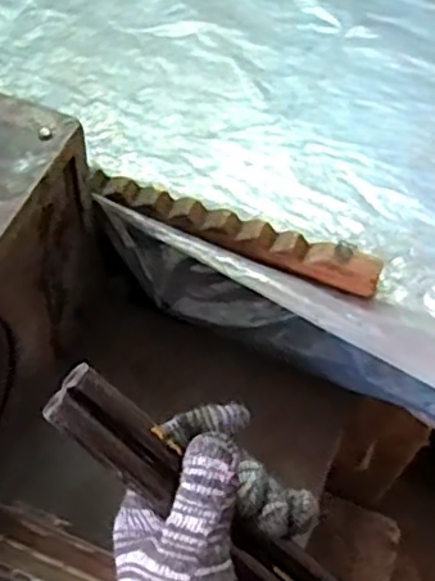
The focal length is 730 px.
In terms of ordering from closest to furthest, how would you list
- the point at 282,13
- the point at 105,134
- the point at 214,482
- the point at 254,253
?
the point at 214,482
the point at 254,253
the point at 105,134
the point at 282,13

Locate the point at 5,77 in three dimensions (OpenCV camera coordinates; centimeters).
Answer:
(-19.9, -19.9, 68.5)

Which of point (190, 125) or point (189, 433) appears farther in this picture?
point (190, 125)

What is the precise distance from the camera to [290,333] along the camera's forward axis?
0.59 metres

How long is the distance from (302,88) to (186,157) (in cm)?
13.9

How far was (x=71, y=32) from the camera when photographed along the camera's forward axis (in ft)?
2.35

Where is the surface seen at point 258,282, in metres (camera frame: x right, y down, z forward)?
(0.032, -0.006, 0.575)

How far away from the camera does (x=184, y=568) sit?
307 mm

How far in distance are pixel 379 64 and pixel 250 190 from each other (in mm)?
200

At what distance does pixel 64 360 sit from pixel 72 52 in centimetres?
29.5

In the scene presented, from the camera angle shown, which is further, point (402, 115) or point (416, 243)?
point (402, 115)

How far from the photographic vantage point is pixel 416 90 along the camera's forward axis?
710 mm

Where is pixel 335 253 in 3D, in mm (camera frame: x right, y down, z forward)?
(90, -28, 565)

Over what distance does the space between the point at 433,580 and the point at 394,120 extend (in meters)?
0.94

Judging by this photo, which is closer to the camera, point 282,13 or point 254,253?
point 254,253

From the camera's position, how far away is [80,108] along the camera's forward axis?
26.41 inches

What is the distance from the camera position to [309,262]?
23.07 inches

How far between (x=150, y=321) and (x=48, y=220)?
19.6 centimetres

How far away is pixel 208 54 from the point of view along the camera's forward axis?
71.4cm

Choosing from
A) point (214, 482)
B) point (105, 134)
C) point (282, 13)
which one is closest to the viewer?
point (214, 482)

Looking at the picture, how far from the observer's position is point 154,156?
650 mm

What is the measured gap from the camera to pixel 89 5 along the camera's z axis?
2.413 feet

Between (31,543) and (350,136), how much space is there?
1.443ft
